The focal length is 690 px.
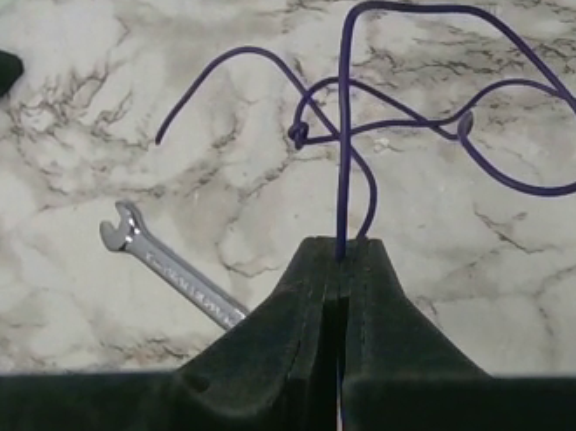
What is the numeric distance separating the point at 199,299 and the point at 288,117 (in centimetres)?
9.3

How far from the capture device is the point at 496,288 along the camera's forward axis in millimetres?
243

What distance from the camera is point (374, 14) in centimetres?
28.4

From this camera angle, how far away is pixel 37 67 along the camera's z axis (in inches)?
16.75

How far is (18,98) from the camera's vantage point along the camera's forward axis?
1.424ft

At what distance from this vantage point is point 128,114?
37.2cm

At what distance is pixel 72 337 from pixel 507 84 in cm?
26.2

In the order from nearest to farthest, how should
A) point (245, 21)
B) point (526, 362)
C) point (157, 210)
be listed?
point (526, 362), point (245, 21), point (157, 210)

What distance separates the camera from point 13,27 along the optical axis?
446 millimetres

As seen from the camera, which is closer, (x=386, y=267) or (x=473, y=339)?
(x=386, y=267)

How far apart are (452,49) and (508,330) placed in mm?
109

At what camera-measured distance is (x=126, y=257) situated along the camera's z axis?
0.363 m

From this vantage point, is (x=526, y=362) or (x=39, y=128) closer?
(x=526, y=362)

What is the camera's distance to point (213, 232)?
32.8 centimetres

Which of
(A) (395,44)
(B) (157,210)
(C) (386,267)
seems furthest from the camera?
(B) (157,210)

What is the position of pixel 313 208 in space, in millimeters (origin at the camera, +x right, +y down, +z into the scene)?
(11, -3, 295)

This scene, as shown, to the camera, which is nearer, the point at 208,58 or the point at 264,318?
the point at 264,318

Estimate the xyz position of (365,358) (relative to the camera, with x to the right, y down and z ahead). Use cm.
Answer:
(0.9, 1.7, 8.1)

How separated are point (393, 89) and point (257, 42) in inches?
3.14

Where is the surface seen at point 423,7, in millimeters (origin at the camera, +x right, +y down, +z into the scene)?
(55, -85, 270)

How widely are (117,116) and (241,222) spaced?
0.107 meters

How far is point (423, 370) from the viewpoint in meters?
0.076

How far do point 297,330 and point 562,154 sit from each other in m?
0.173
